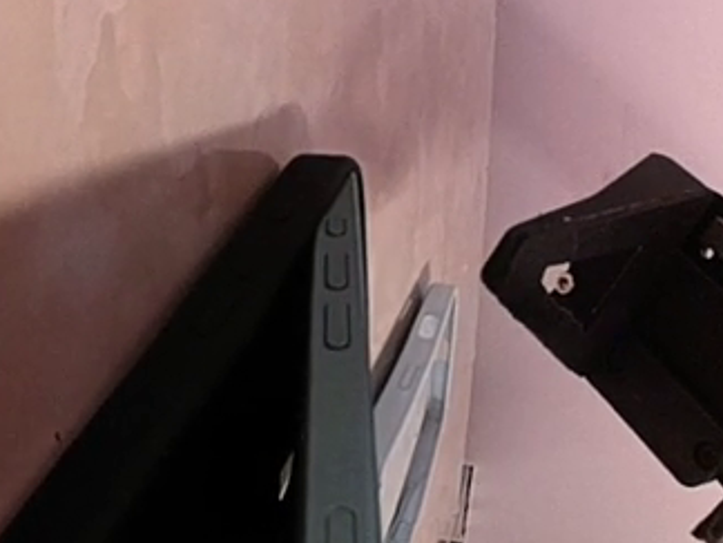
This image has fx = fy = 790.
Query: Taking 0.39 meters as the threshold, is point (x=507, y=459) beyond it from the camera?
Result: yes
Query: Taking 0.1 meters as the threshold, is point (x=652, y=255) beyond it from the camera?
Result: yes
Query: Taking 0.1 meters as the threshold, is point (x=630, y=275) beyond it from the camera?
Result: yes
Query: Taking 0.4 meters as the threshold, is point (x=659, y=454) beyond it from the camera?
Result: no
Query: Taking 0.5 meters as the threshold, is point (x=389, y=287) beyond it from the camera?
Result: no
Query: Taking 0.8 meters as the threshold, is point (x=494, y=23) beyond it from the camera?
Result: no
